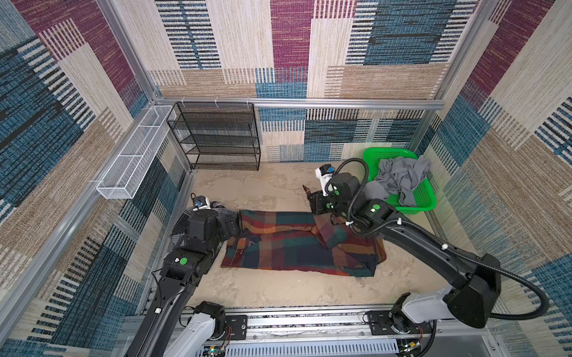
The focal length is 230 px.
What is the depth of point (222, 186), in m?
1.154
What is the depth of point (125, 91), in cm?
80.3
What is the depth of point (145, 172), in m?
0.734
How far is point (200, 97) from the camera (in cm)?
95.1
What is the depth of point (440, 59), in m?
0.867
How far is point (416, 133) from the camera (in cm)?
112.1
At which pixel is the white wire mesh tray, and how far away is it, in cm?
(124, 178), 71.7 cm
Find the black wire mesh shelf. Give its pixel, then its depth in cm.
(214, 136), 113.0 cm
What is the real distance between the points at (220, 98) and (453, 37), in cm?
90.5
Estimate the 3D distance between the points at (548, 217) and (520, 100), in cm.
32.9
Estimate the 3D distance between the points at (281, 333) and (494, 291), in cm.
58.9
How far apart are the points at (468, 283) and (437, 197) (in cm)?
71.0
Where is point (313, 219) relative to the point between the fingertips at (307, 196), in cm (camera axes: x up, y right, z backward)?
-7.6, 1.9, 0.9
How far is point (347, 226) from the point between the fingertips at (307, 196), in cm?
23.5
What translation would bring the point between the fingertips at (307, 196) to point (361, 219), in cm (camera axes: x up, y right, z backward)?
-4.4, 11.2, 22.9
